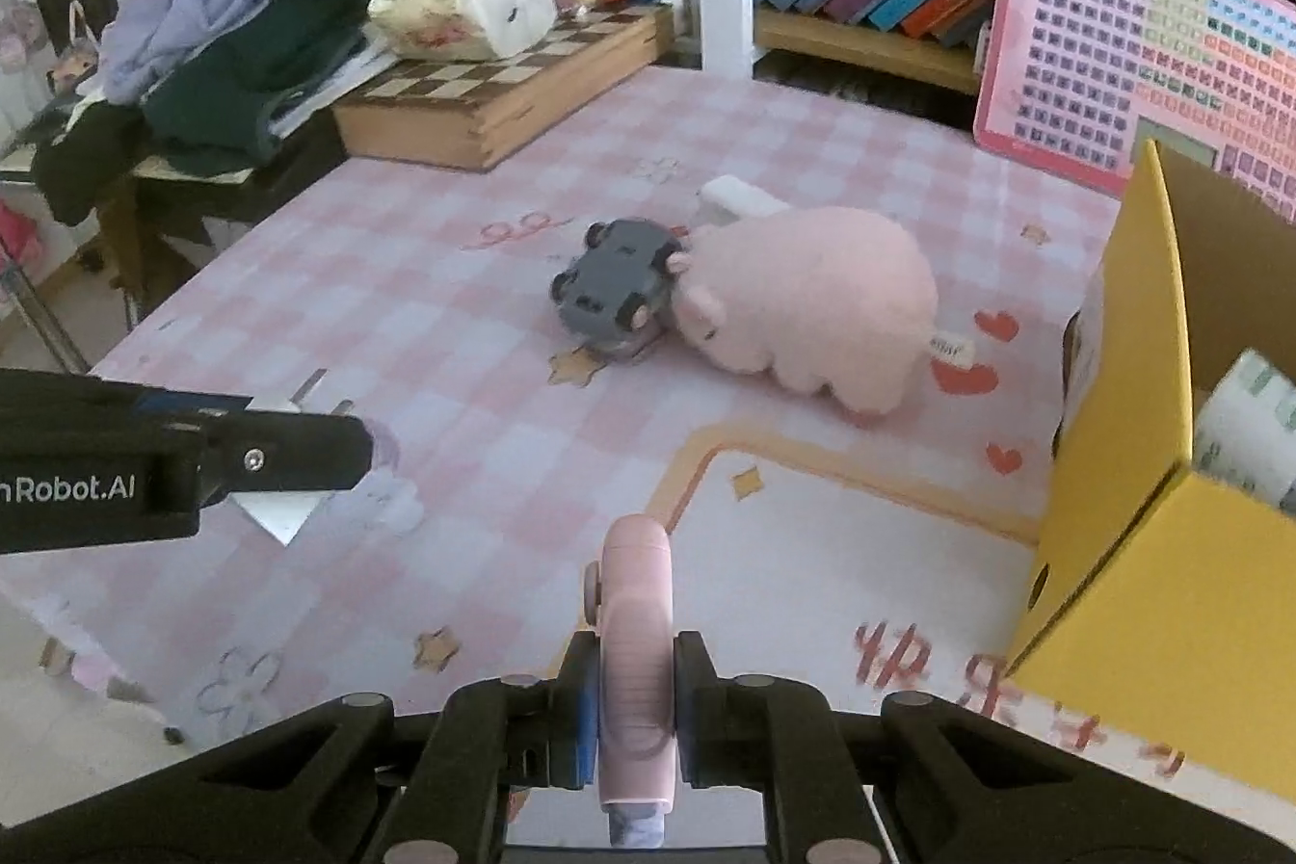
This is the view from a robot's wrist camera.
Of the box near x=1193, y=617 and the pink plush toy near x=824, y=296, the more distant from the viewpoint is the pink plush toy.
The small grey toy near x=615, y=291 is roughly 4.7 cm across.
